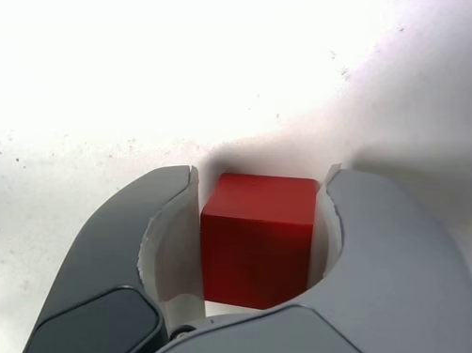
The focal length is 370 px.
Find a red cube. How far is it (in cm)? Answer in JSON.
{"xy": [259, 239], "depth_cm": 12.2}
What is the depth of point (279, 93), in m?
0.141
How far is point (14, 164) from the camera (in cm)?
19.1
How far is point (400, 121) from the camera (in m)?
0.134
